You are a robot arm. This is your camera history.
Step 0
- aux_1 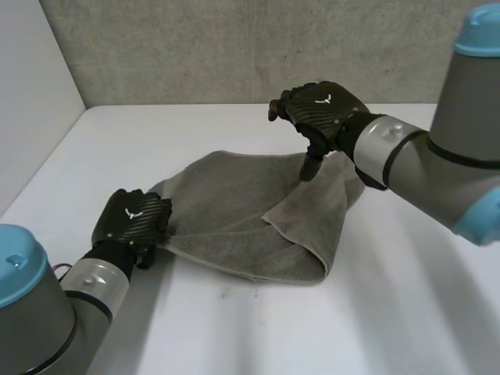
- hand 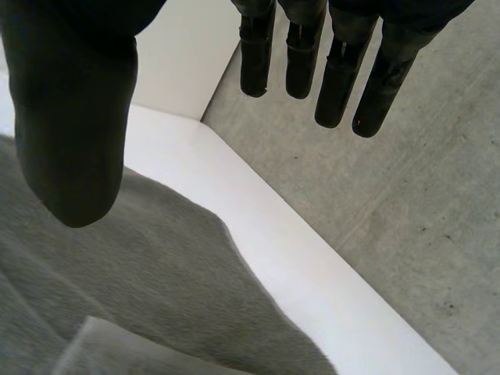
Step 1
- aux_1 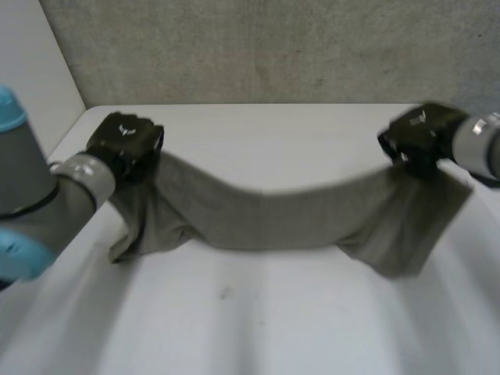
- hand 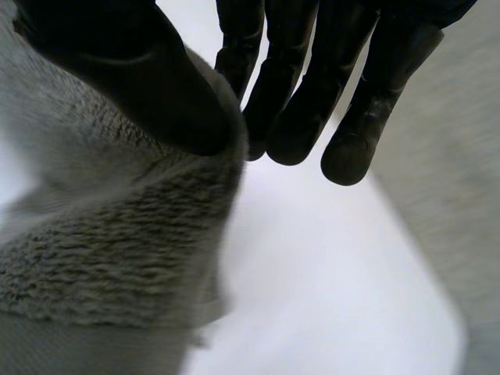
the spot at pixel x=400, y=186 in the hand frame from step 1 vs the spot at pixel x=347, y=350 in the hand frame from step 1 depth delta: 0.145 meters
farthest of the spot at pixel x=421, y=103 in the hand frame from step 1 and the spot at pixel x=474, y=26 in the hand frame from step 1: the spot at pixel x=421, y=103 in the hand frame from step 1
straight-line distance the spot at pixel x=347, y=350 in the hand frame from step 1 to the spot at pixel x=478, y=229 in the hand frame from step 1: 0.321 meters
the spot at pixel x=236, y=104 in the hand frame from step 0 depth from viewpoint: 0.880 meters
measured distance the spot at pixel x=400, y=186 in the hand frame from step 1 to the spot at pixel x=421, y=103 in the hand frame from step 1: 0.164 meters
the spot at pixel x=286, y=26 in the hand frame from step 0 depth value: 0.778 meters
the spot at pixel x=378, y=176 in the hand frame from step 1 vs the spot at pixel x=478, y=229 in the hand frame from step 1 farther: the spot at pixel x=378, y=176 in the hand frame from step 1
